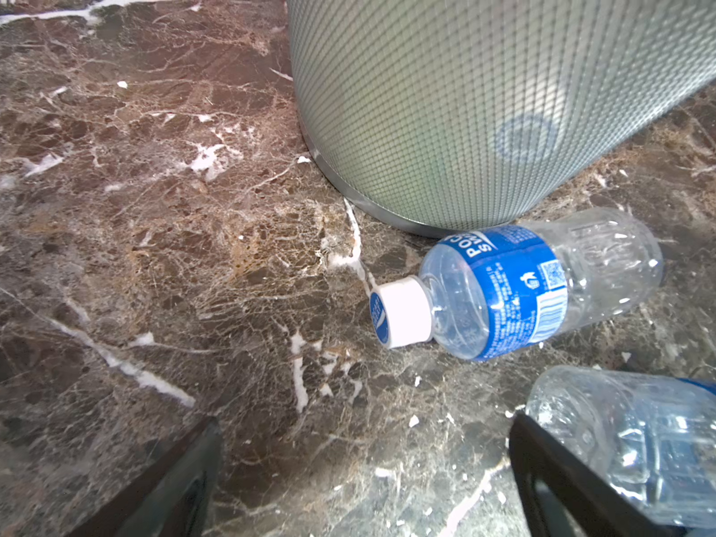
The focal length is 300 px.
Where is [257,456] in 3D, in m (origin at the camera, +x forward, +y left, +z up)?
(0.155, 0.050, -0.088)

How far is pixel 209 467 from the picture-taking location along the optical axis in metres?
0.09

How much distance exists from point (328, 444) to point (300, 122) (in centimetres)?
19.4

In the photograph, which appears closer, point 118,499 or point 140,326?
point 118,499

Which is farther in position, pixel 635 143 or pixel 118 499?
pixel 635 143

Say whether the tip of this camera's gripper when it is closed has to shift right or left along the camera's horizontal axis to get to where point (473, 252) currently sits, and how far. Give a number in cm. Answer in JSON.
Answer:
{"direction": "right", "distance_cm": 5.5}

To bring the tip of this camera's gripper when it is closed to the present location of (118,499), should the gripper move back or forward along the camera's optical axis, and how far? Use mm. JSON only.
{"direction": "back", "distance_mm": 30}

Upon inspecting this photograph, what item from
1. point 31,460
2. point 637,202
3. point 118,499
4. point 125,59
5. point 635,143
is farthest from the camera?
point 635,143

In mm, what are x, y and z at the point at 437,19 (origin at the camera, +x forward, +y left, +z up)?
(98, -27, 79)

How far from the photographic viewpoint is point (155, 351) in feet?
0.54

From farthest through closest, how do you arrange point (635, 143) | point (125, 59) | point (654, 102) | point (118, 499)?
point (635, 143)
point (125, 59)
point (654, 102)
point (118, 499)

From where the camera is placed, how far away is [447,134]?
0.13 metres

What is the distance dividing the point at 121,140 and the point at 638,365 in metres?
0.38

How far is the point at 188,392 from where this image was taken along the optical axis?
0.16 metres

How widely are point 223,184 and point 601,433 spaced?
0.784ft

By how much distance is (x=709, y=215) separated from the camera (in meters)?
0.27

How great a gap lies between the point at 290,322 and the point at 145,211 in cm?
11.0

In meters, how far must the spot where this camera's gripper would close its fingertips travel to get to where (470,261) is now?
0.09

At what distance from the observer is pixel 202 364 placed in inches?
6.49

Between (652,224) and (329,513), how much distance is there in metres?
0.32

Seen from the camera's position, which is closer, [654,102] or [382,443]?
[654,102]

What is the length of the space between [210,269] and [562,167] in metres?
0.20

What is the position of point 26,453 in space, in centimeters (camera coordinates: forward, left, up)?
(14.2, 15.0, -7.8)

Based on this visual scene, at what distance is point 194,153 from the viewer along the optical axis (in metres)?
0.20

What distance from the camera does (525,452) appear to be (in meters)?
0.09

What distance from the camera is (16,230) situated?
171 millimetres

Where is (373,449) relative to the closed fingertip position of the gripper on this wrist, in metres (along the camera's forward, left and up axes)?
(0.069, -0.008, -0.043)
